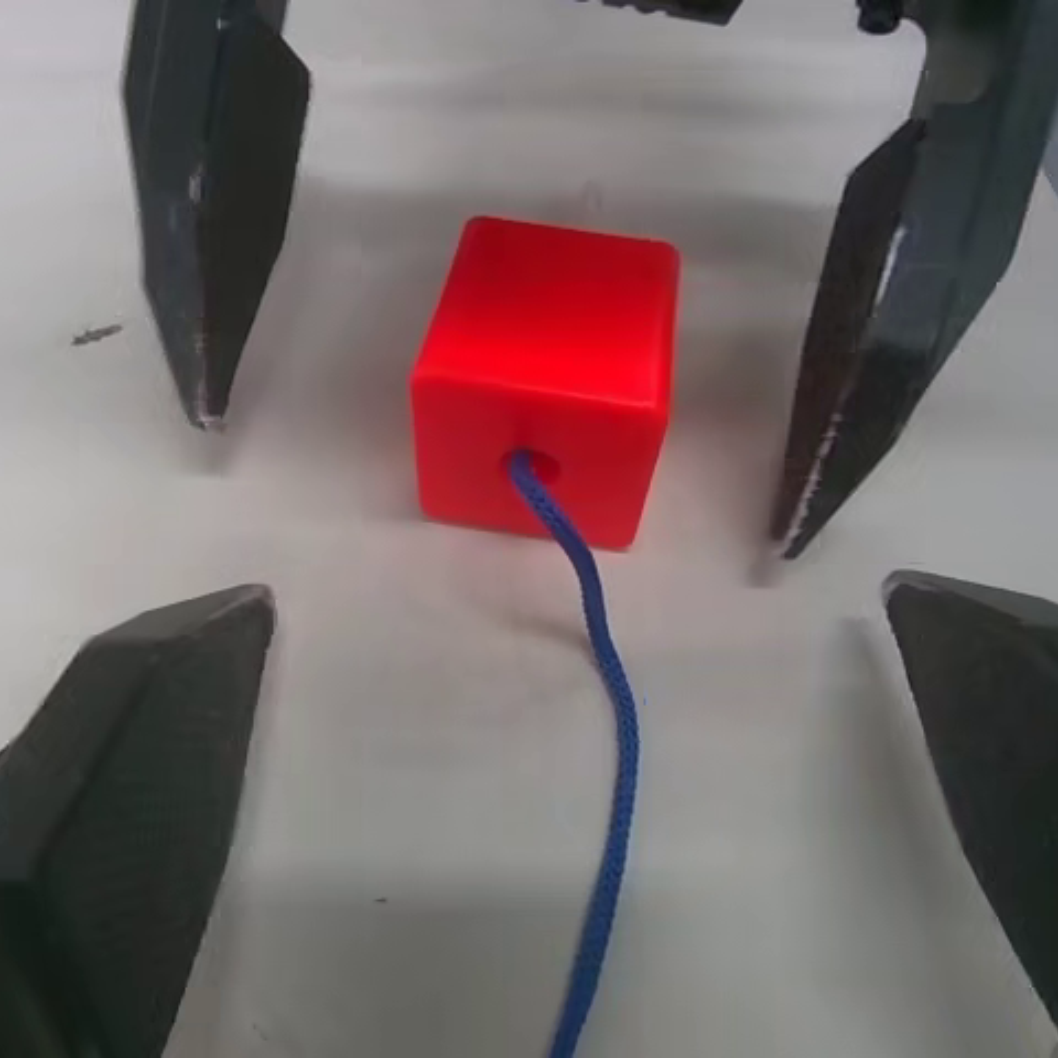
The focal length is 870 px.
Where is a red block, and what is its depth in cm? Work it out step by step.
Location: (549, 347)
Edge pixels: (419, 359), (669, 401)
Size in the image = √((669 - 419)² + (401 - 359)²) = 254 px
Physical size ≈ 2.8 cm
Depth = focal length · physical size / size in the image = 870 · 2.8 / 254 = 9.6 cm
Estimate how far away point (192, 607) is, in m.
0.087
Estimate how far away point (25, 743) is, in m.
0.062
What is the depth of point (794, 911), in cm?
9.2
